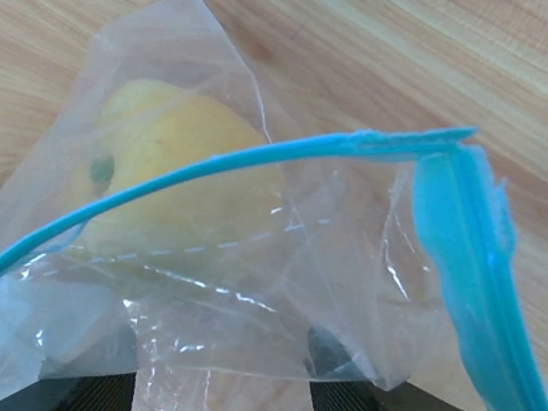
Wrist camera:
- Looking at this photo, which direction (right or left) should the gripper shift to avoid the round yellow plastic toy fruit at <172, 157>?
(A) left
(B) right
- B
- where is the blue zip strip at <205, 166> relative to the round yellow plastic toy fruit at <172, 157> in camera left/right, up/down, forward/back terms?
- 0.010 m right, then 0.003 m down, then 0.001 m back
